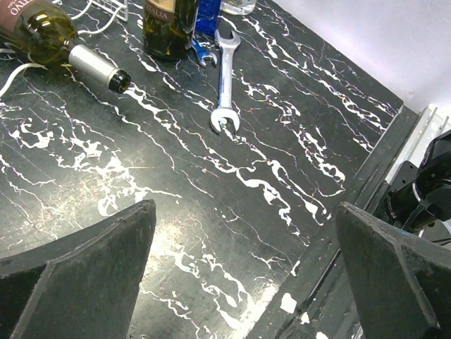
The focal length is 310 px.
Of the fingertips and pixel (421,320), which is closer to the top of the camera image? the fingertips
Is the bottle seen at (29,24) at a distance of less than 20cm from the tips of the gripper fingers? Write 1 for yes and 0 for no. 0
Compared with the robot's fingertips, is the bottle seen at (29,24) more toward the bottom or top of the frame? top
